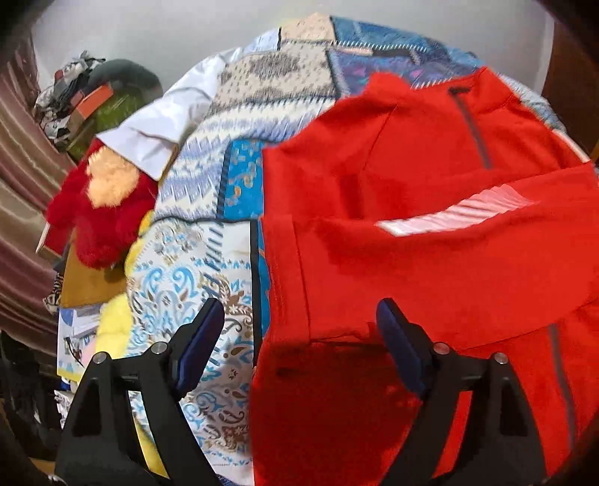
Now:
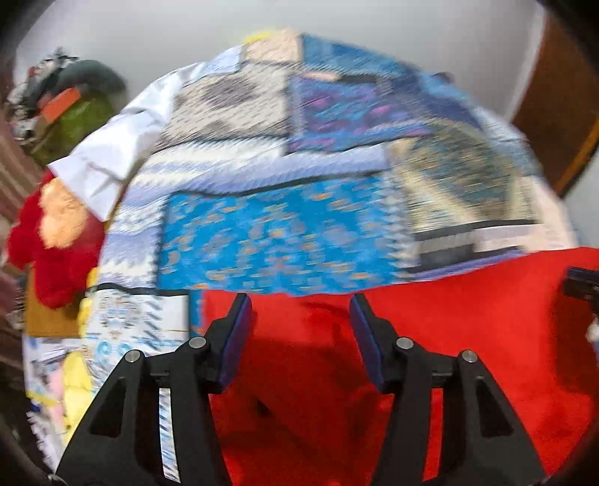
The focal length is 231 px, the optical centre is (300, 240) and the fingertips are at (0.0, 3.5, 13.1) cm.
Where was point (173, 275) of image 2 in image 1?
[238, 207]
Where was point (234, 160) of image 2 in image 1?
[289, 115]
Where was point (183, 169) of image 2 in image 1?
[240, 124]
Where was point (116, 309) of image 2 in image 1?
[175, 236]
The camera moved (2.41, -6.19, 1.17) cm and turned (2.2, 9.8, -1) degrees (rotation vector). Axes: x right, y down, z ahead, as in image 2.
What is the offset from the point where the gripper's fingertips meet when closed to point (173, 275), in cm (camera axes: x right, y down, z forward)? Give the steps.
In image 1: (238, 207)
Lens distortion: too large to triangulate
Depth ≈ 20.0 cm
Right of the camera ≈ -12.4 cm
Down from the camera ≈ 3.4 cm
Offset = (right, down, depth) - fingertips = (-12.4, 3.4, 20.0) - (0.0, 3.5, 13.1) = (-12.4, -0.1, 6.9) cm
If I closed now, would that point be between the fingertips? no
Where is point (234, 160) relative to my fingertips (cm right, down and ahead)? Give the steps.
In image 1: (289, 115)
Lens distortion: too large to triangulate
Depth ≈ 28.0 cm
Right of the camera ≈ -8.6 cm
Down from the camera ≈ -10.6 cm
Offset = (right, down, depth) - fingertips = (-8.6, -10.6, 28.0) - (0.0, 3.5, 13.1) = (-8.6, -14.1, 14.9) cm
If I closed now, would that point be between the fingertips? no
